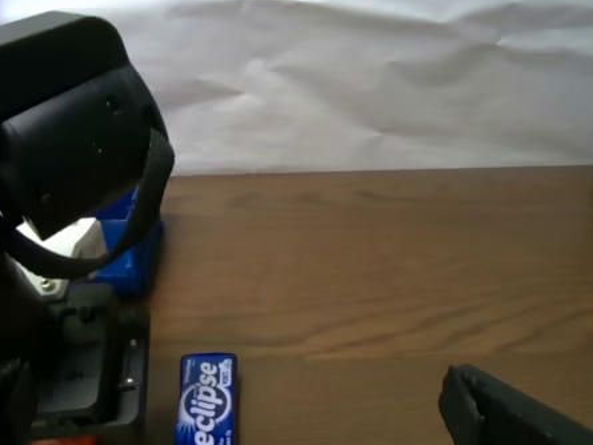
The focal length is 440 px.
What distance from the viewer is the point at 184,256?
428mm

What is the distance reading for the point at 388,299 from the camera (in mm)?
387

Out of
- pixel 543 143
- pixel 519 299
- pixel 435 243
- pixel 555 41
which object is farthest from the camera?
pixel 543 143

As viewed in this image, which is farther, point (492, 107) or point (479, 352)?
point (492, 107)

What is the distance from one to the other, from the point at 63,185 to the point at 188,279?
0.276m

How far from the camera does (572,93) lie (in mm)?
603

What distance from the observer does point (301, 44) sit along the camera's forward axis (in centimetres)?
52.6

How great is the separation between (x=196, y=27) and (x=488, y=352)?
17.48 inches

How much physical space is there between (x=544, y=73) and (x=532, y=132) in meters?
0.077

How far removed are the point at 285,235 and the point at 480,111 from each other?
32.0 centimetres

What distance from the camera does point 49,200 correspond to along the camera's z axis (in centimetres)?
12.8

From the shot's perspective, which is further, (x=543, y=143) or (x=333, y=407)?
(x=543, y=143)

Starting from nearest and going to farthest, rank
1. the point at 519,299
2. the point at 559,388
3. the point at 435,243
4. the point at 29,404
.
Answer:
the point at 29,404
the point at 559,388
the point at 519,299
the point at 435,243

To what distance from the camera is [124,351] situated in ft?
0.655

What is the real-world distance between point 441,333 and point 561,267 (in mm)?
170

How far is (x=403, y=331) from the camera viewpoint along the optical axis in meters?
0.353

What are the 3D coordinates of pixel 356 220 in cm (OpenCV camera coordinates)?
(6.6, -0.2, 50.6)

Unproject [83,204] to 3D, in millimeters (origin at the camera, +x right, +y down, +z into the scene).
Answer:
(-71, -6, 138)

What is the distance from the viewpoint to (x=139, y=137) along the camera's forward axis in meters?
0.143

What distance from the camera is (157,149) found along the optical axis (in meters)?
0.143

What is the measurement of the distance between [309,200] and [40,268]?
42.3cm

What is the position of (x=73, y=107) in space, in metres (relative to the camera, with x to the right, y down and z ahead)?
(-0.069, -0.036, 0.128)

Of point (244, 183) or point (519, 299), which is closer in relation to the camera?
point (519, 299)
